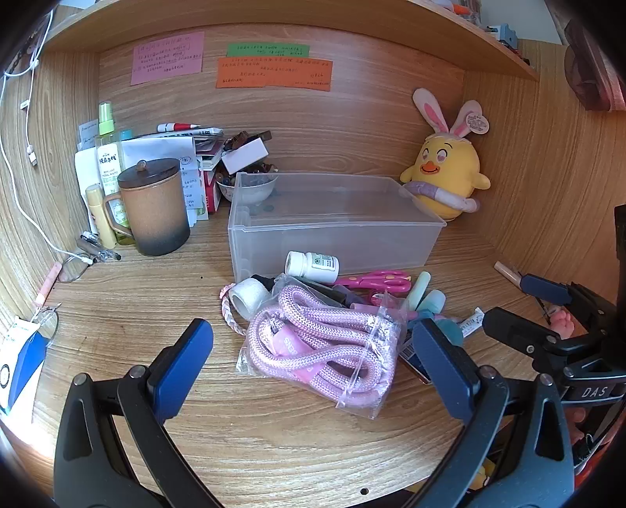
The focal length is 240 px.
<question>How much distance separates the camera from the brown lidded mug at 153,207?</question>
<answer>roughly 24.1 cm</answer>
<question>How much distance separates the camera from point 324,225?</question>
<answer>roughly 23.4 cm</answer>
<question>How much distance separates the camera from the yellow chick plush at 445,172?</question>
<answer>roughly 37.5 cm</answer>
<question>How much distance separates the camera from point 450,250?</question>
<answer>roughly 36.3 cm</answer>
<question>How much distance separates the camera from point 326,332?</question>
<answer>roughly 16.5 cm</answer>
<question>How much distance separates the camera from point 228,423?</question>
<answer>roughly 13.9 cm</answer>
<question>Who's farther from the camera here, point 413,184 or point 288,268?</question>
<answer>point 413,184</answer>
